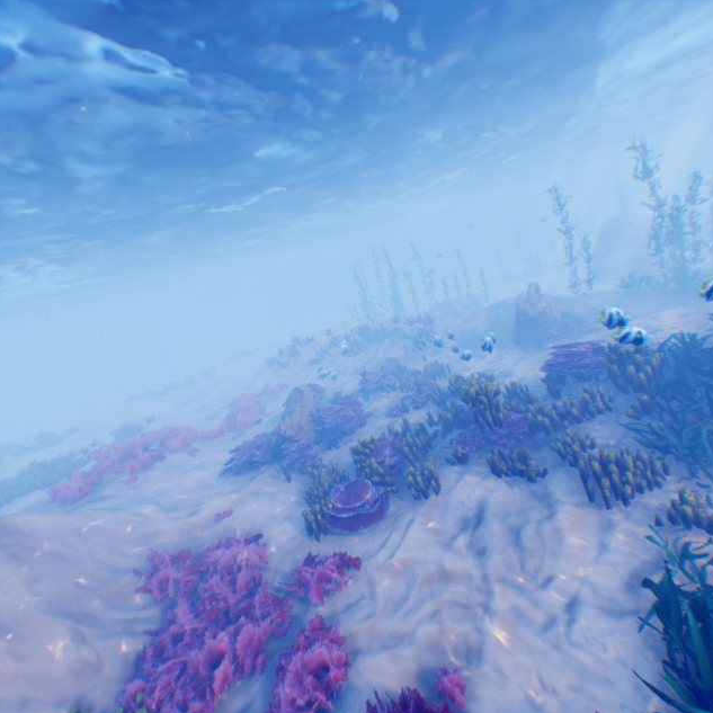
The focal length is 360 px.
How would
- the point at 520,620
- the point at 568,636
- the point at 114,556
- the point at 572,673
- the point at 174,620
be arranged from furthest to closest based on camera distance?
the point at 114,556
the point at 174,620
the point at 520,620
the point at 568,636
the point at 572,673

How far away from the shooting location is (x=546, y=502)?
7522 mm

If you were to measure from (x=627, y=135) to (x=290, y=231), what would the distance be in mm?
40372

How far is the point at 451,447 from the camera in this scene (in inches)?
388

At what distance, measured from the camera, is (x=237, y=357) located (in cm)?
4579

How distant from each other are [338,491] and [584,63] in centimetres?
2351

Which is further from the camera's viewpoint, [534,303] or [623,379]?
[534,303]

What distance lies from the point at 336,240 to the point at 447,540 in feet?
194

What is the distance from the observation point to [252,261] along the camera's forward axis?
192 ft

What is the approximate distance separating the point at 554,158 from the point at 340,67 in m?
40.4

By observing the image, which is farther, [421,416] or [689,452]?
[421,416]

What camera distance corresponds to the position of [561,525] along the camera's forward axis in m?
6.94

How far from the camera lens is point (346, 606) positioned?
22.1 ft

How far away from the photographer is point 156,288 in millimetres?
57804

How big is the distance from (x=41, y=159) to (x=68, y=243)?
12.5 meters

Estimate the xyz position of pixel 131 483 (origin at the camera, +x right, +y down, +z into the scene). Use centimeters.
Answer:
(-808, 457, 1297)

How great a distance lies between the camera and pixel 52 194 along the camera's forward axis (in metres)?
16.0

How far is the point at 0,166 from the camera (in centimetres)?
1281

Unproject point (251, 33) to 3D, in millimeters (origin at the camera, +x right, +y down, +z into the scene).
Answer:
(-2877, -8881, 9937)

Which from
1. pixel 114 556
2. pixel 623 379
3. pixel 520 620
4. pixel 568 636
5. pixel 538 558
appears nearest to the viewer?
pixel 568 636

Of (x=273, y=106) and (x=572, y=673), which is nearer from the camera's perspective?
(x=572, y=673)

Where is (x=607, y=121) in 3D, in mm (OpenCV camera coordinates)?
(22068, -20665, 31587)

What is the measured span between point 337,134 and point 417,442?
16.0m
